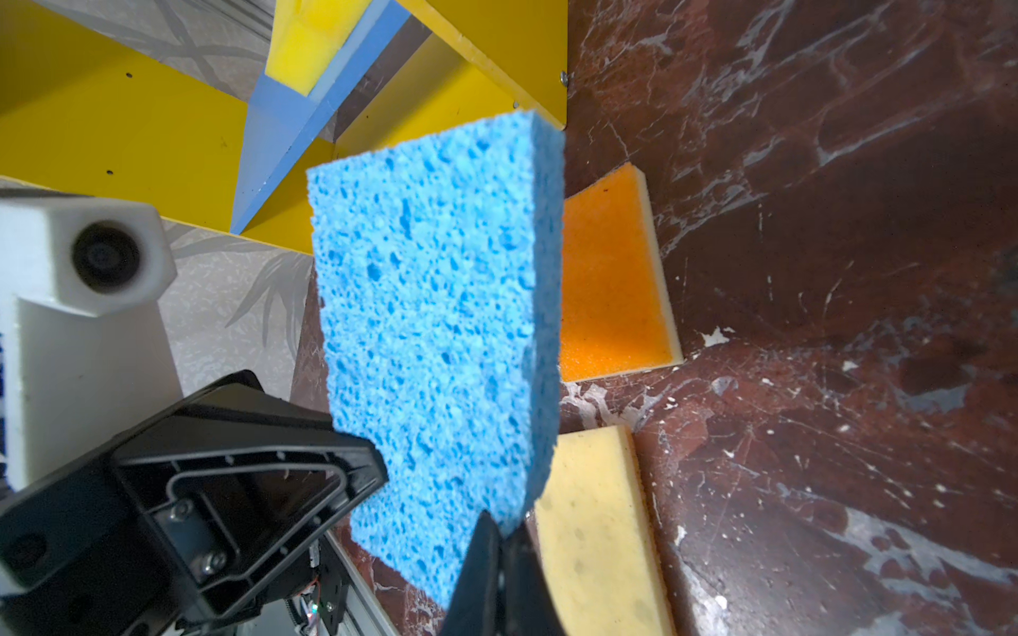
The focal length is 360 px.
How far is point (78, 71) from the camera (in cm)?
43.5
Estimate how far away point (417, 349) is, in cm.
9.1
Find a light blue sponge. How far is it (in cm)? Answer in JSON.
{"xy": [436, 221], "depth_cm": 8.3}
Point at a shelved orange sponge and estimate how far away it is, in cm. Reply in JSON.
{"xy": [620, 336], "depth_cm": 20.6}
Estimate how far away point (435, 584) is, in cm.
10.4
